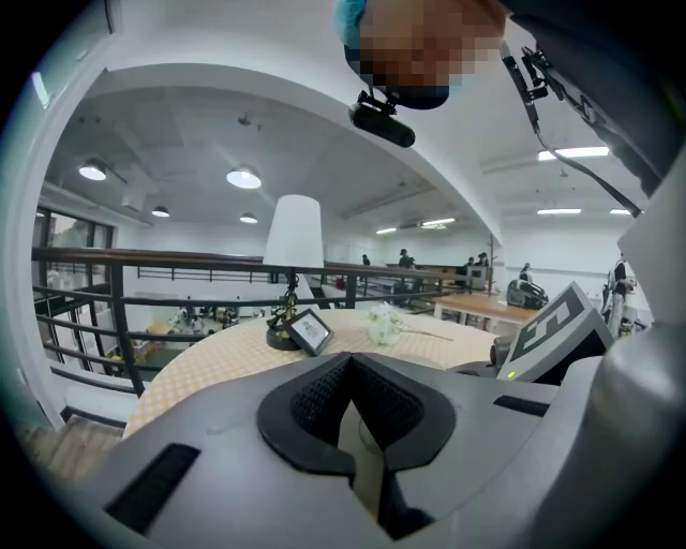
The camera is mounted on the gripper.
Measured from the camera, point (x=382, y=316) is 45 centimetres away.
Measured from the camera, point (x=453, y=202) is 208 centimetres away.
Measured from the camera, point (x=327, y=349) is 38 centimetres away.
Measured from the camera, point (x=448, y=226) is 470 centimetres away.
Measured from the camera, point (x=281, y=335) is 37 centimetres away.
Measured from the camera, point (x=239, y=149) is 224 centimetres away.
